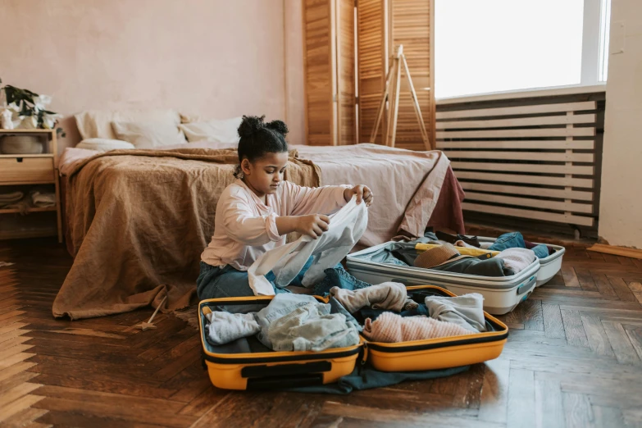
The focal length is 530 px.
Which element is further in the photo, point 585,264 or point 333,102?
point 333,102

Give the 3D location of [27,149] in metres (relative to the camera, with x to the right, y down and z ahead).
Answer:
(-1.84, -0.40, 3.36)

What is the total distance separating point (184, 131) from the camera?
4012 mm

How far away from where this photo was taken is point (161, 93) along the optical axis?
425cm

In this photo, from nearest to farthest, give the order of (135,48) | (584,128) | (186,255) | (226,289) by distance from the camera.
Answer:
(226,289)
(186,255)
(584,128)
(135,48)

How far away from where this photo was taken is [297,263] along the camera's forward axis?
67.1 inches

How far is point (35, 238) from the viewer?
144 inches

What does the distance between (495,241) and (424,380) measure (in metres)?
1.23

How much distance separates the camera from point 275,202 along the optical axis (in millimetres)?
1909

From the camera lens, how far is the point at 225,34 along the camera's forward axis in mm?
4594

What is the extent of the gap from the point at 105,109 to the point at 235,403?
129 inches

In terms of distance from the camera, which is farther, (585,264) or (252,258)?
(585,264)

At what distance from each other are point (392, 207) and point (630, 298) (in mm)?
1159

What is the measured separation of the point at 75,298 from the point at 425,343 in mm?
1323

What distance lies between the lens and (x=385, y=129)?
448cm

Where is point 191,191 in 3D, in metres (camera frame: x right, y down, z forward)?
(-0.53, -0.09, 2.17)

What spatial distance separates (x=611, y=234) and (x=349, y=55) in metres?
2.72

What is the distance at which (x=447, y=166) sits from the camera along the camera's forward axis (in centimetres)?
296

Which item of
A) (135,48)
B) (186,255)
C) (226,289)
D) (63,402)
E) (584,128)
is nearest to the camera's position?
(63,402)

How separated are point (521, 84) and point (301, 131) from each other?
6.87 feet

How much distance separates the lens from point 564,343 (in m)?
1.63

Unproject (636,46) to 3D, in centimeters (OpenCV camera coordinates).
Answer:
(161, -86, 273)
